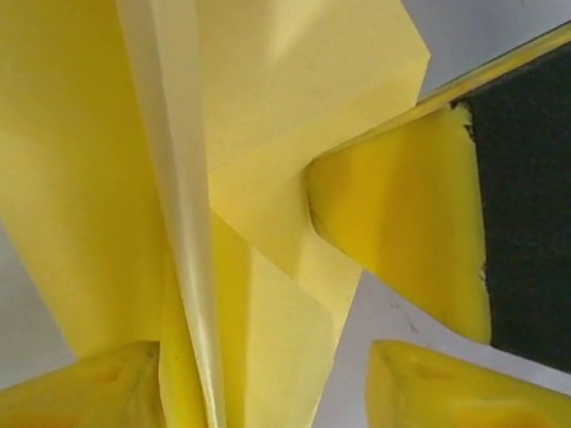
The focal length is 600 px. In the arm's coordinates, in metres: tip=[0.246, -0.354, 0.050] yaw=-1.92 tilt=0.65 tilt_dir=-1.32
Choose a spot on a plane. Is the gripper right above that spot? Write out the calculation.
Plane: at (76, 93)
Where the gripper would land: (227, 342)
Error right in the image ~ -0.021 m
Error up in the image ~ 0.045 m
Image right, in the arm's axes = (cos(yaw), sin(yaw)) = (cos(-1.92), sin(-1.92)) = (-0.342, -0.940)
Image up, in the arm's axes = (-sin(yaw), cos(yaw)) = (0.940, -0.342)
Move = error right * image right + error up * image up = -0.021 * (-0.342, -0.940) + 0.045 * (0.940, -0.342) = (0.049, 0.004) m
Goal = tip + move = (0.246, -0.354) + (0.049, 0.004) = (0.295, -0.350) m
Length of the move = sqrt(0.049**2 + 0.004**2) = 0.049 m
Lined up (within 0.02 m)? 0.049 >= 0.02, so no
